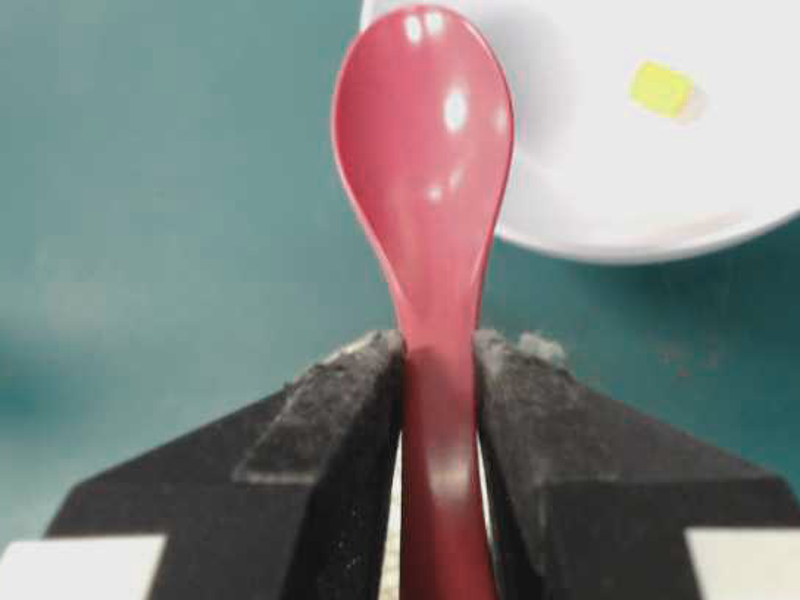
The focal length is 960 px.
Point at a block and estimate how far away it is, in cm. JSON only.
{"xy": [662, 88], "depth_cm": 27.9}
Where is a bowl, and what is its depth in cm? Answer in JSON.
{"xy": [681, 146], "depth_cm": 28.6}
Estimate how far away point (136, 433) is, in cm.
30.8
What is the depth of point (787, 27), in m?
0.29
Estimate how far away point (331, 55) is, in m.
0.35
